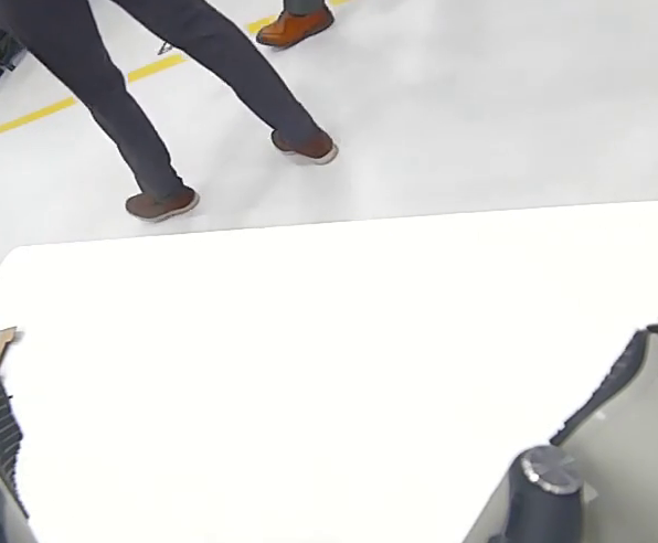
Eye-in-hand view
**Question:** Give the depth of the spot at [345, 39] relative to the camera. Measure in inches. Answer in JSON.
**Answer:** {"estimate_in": 72.7}

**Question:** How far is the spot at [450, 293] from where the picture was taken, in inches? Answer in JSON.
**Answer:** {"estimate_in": 14.4}

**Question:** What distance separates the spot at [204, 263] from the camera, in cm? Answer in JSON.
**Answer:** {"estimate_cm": 51.9}

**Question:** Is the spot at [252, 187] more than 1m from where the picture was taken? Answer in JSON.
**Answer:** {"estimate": true}

